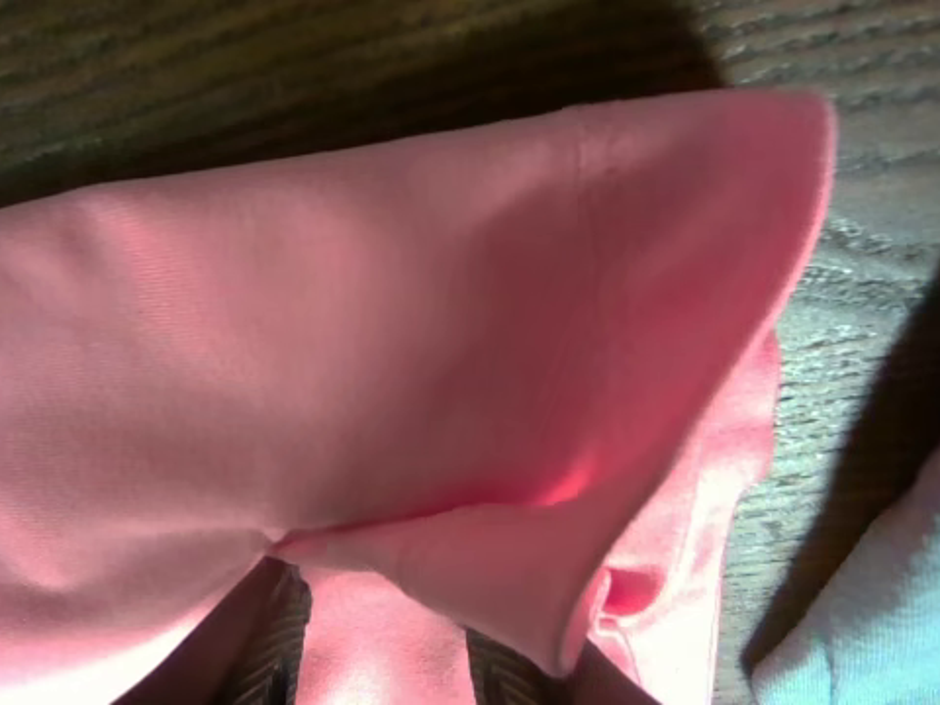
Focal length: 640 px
How far from the camera would you say the pink fabric at pixel (392, 351) is?
(a) 17 millimetres
(b) 164 millimetres
(c) 36 millimetres
(d) 77 millimetres
Answer: d
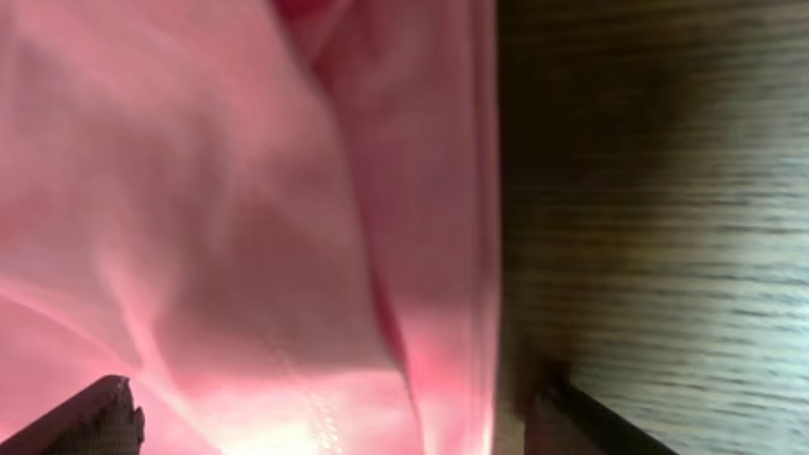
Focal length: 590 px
How far from the camera would you say the pink fabric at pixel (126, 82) is?
(a) 88 millimetres
(b) 41 millimetres
Answer: a
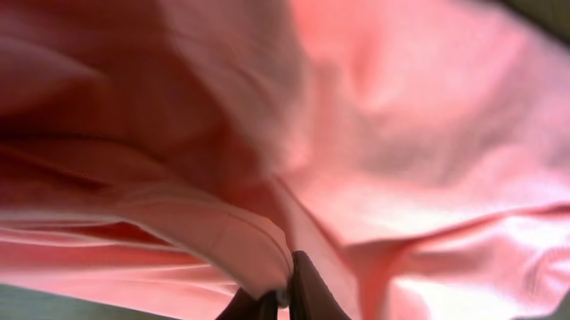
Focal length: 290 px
How far from the camera would you say the pink fabric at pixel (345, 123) is?
(a) 157 millimetres
(b) 98 millimetres
(c) 61 millimetres
(d) 38 millimetres
Answer: b
